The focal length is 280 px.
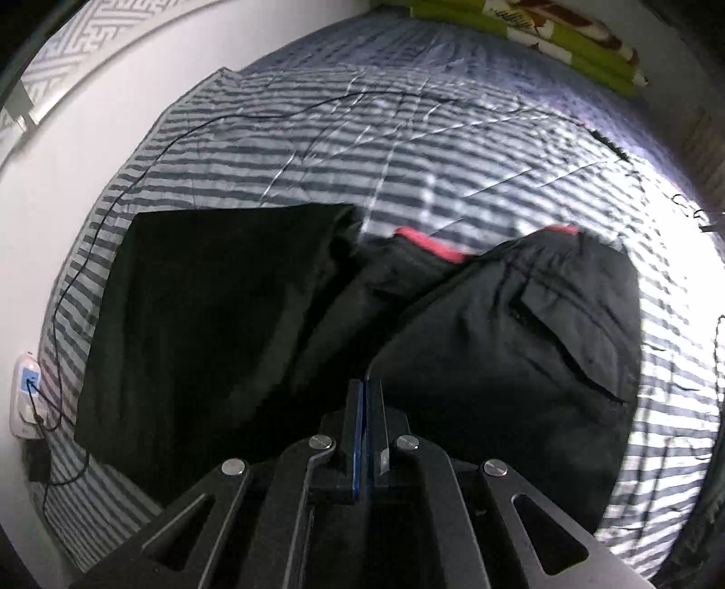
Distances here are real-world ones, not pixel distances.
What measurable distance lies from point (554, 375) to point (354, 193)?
0.675 feet

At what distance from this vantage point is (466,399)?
0.14 m

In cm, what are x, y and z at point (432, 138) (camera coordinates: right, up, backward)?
(7.5, 18.2, -24.8)

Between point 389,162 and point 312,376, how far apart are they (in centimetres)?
20.2

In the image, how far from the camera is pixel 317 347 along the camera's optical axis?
6.27 inches

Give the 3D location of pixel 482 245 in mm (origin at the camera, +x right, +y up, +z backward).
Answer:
(95, 52, -200)

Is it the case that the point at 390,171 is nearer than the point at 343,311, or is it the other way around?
the point at 343,311

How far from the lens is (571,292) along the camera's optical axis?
15.3 centimetres

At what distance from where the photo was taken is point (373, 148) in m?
0.24

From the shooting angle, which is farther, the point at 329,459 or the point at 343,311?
the point at 343,311

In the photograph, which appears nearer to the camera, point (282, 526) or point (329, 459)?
point (282, 526)

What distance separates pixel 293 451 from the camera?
73 mm

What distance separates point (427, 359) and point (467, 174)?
0.611ft

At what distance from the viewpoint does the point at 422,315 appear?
15.2 cm

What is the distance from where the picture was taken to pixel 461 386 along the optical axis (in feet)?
0.46

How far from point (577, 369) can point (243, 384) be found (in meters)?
0.20

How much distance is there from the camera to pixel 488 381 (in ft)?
0.46

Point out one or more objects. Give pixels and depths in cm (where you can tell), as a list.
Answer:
- red waistband (431, 243)
- pants (497, 344): 14.7 cm
- blue screen (27, 385)
- thin cable (271, 117)
